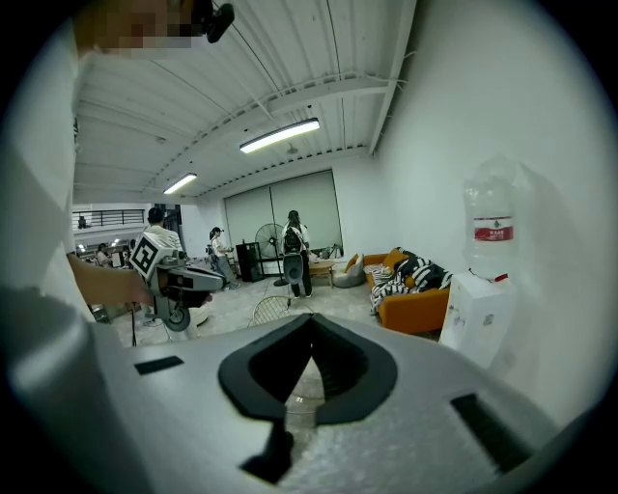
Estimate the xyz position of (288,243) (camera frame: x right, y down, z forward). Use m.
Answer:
(-0.375, 0.031, 2.301)

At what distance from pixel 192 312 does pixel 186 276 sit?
8.236ft

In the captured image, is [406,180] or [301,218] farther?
[301,218]

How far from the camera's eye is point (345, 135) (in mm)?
2459

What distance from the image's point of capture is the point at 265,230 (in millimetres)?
3658

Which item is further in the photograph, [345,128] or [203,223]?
[203,223]

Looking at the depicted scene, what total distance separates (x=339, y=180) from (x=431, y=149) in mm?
2338

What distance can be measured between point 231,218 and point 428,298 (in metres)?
4.857

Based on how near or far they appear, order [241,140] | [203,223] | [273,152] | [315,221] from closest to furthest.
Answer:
[241,140] → [273,152] → [315,221] → [203,223]

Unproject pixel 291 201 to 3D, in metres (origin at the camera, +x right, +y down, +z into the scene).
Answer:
(-0.542, -1.066, 3.729)

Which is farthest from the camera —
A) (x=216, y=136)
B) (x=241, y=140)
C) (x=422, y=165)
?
(x=241, y=140)

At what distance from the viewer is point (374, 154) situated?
2.968m

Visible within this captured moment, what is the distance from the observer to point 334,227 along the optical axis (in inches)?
143.41

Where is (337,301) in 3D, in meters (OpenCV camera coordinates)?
(0.422, 0.985, 2.275)

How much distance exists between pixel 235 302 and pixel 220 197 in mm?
3222

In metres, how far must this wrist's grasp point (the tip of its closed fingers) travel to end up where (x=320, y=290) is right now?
2.814

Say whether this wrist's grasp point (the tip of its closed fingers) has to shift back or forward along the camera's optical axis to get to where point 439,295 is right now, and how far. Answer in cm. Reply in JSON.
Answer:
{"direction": "forward", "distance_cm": 87.8}

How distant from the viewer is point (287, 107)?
1.386 m

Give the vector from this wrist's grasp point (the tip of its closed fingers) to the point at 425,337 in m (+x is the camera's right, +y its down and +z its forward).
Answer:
(1.177, 0.934, 1.007)

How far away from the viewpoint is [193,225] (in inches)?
173.15

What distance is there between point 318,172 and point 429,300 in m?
3.442

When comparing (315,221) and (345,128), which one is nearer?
(345,128)

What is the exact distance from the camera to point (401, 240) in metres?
2.391

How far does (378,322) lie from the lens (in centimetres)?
156.4

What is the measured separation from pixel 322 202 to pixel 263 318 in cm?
286.8

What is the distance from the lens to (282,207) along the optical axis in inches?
149.77

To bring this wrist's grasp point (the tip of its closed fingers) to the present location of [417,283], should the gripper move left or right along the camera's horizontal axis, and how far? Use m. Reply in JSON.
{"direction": "right", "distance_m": 1.102}
